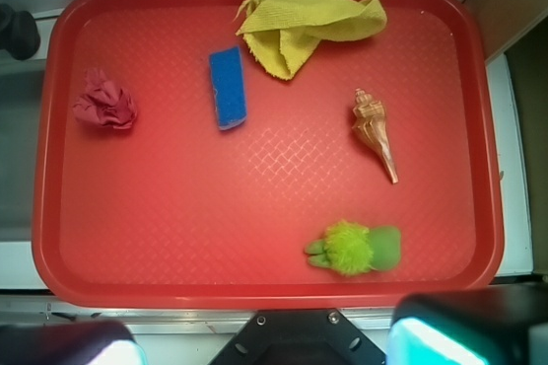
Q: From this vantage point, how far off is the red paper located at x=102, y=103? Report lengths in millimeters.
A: 256mm
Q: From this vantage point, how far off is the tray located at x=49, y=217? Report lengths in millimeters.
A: 272mm
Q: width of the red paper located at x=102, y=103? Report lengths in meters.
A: 0.046m
